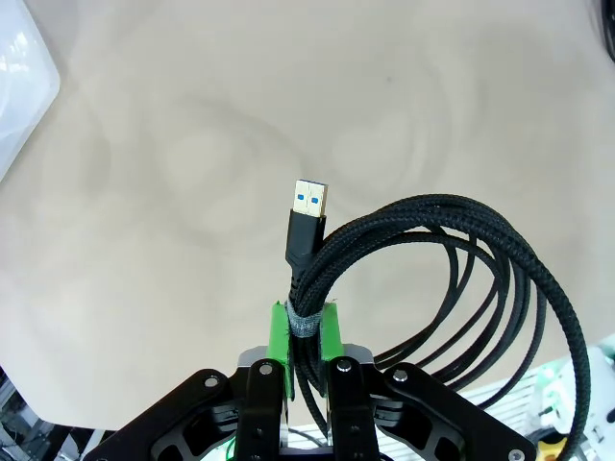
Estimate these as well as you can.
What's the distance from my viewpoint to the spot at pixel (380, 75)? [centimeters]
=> Depth: 24.7 centimetres.
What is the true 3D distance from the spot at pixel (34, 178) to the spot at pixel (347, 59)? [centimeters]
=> Close to 32.2 centimetres.
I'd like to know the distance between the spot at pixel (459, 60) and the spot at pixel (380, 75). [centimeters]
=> I'd say 7.0 centimetres.
